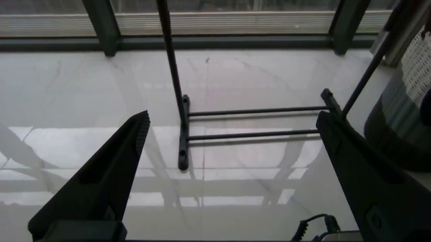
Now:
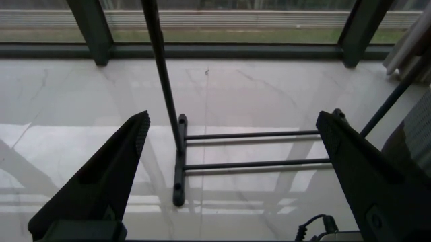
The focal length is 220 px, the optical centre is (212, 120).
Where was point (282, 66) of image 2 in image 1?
[277, 55]
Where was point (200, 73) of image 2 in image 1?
[201, 61]
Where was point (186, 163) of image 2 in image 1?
[190, 135]
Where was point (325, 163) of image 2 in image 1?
[315, 134]
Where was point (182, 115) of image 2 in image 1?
[185, 95]
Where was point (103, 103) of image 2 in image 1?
[113, 87]
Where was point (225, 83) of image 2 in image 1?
[224, 69]
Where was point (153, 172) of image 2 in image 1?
[160, 143]
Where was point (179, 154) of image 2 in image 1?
[183, 127]
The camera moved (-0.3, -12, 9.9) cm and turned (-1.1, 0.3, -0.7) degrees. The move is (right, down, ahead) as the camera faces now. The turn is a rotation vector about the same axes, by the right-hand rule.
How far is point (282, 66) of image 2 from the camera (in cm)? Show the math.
Same point in image 1: (277, 55)
Lens distortion: small
Corrected for the turn = (277, 55) rotated by (1.1, -0.3, 0.7) degrees = (277, 51)
Parallax in y = 51 - 66 = -15 px
Pixels from centre = 51 - 120 = -69 px
Depth = (focal length · move down - pixels from centre · move ahead) / parallax = (220 · (-12) - (-69) · 9.9) / (-15) = (-2640 - (-683.1)) / (-15) = -1956.9 / (-15) = 130.5 cm
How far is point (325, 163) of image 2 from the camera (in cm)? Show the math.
Same point in image 1: (315, 134)
Lens distortion: small
Corrected for the turn = (315, 134) rotated by (1.1, -0.3, 0.7) degrees = (313, 131)
Parallax in y = 131 - 163 = -32 px
Pixels from centre = 131 - 120 = 11 px
Depth = (focal length · move down - pixels from centre · move ahead) / parallax = (220 · (-12) - 11 · 9.9) / (-32) = (-2640 - 108.9) / (-32) = -2748.9 / (-32) = 85.9 cm
